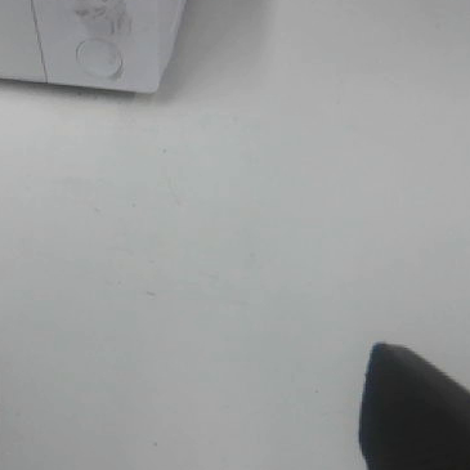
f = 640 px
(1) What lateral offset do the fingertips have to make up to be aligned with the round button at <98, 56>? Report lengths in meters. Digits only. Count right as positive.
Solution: -0.052
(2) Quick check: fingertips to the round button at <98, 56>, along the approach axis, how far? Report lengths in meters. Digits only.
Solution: 0.412
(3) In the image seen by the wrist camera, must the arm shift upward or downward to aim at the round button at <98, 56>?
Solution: up
